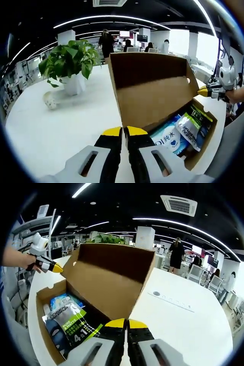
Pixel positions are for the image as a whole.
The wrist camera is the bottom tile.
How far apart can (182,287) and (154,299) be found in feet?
1.16

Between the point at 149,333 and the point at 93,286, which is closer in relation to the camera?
the point at 149,333

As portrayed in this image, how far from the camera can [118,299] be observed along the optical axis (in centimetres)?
17.1

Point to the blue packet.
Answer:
(65, 299)

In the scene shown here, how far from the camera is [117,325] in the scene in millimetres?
86

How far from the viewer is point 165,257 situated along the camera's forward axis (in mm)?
2636

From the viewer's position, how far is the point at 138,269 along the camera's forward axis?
18.0 cm

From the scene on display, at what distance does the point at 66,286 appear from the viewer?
0.27 meters

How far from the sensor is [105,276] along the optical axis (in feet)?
0.69

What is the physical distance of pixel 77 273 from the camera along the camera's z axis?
0.25 meters

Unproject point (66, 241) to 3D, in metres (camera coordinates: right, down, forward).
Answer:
(-4.403, -2.985, 4.327)

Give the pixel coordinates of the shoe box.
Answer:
(49, 297)

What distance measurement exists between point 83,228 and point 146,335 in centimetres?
698.4

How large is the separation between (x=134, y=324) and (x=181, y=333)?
0.25m

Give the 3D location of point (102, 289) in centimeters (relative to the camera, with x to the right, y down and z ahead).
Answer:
(-5.8, 2.1, 19.4)

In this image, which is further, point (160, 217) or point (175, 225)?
point (175, 225)

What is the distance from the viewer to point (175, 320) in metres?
0.25

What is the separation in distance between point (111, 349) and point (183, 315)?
14.66 inches

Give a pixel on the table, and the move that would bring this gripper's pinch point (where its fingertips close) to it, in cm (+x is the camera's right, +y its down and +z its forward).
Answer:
(183, 328), offset (21.0, 12.5, 8.2)

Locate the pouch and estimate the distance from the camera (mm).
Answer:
(72, 322), 134 mm

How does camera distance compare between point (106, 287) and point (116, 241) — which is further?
point (116, 241)
